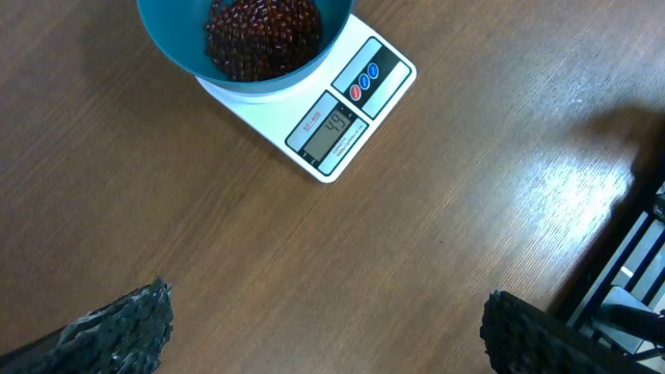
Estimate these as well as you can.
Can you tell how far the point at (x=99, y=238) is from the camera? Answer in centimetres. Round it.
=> ~34 centimetres
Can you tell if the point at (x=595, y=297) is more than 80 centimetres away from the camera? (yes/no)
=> no
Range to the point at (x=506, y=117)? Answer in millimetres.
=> ~356 millimetres
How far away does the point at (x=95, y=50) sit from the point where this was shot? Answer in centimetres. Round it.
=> ~35 centimetres
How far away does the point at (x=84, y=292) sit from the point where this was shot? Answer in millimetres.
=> ~330 millimetres
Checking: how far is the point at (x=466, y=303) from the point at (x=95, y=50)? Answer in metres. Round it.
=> ~0.47 metres
